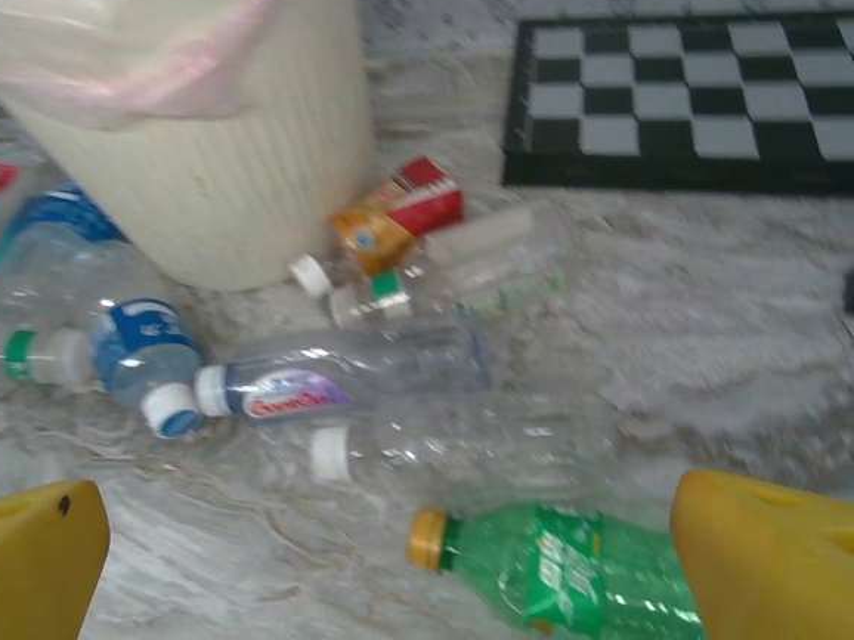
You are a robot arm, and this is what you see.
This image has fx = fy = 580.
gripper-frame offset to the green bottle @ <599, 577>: 95 mm right; 153 mm down; 104 mm forward.
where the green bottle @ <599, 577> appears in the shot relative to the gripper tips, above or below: Below.
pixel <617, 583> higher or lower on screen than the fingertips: Lower.
